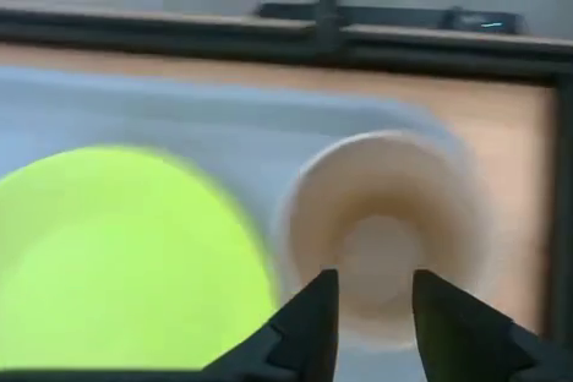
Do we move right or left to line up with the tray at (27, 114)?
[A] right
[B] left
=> B
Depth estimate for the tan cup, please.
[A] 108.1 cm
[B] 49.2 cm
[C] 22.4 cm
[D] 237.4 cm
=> C
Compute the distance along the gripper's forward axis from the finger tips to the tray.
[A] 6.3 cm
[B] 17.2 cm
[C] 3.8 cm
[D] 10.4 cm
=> B
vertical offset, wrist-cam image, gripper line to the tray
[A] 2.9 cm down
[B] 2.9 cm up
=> B
